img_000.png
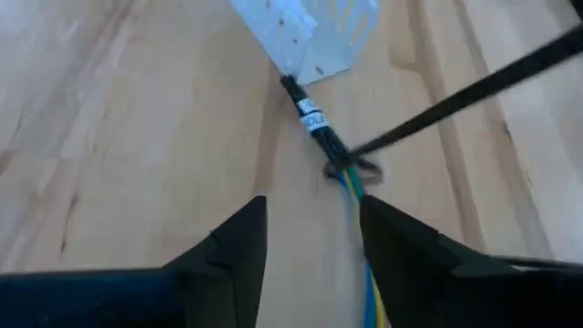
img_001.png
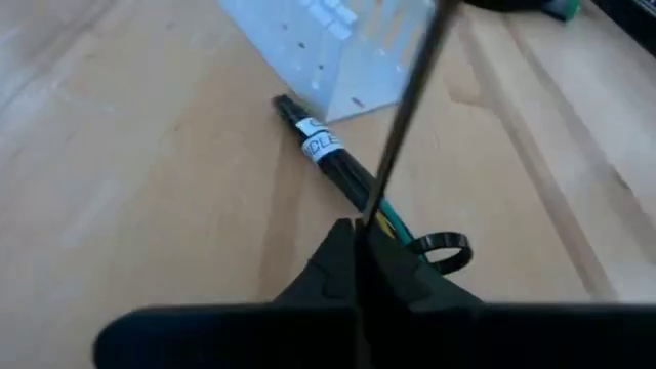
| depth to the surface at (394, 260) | 3.0 in |
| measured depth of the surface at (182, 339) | 1.4 in |
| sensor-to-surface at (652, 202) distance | 6.3 in |
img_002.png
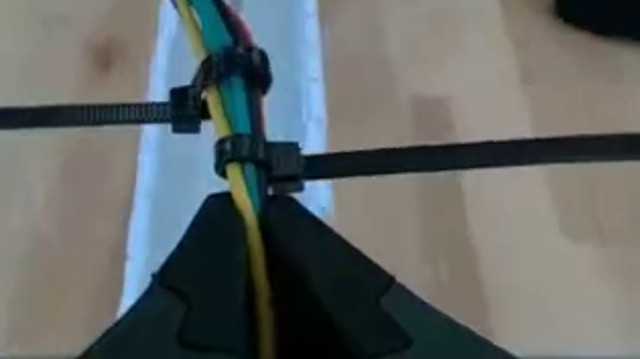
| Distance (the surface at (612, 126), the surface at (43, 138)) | 8.2 in |
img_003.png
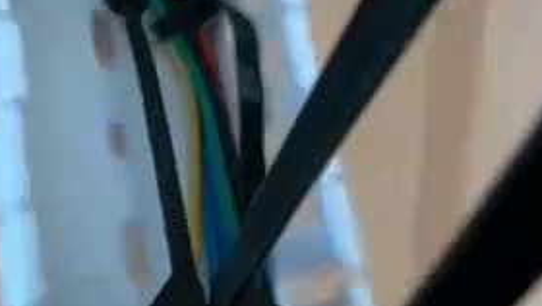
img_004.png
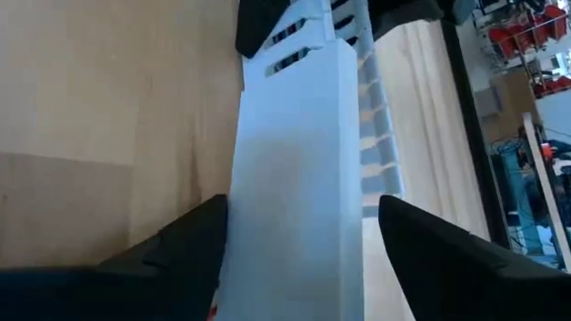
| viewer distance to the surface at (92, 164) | 3.4 in |
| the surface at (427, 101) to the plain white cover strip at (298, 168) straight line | 12.2 in |
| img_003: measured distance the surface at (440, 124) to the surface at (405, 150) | 0.5 in |
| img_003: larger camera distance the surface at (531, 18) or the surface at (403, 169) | the surface at (531, 18) |
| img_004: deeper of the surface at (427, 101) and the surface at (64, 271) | the surface at (427, 101) |
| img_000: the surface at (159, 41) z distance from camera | 7.4 in |
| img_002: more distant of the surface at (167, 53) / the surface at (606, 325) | the surface at (167, 53) |
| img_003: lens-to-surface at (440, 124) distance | 6.5 in |
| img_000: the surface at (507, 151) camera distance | 7.9 in |
